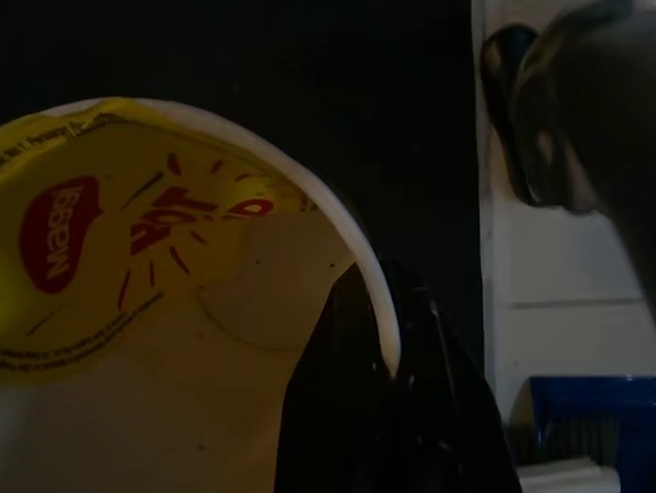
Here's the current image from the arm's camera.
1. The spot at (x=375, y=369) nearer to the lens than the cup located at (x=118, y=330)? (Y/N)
Y.
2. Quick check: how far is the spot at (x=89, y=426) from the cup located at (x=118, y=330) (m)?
0.021
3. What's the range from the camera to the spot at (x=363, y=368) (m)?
0.072
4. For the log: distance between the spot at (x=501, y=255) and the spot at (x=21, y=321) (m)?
0.614
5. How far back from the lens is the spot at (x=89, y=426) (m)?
0.109
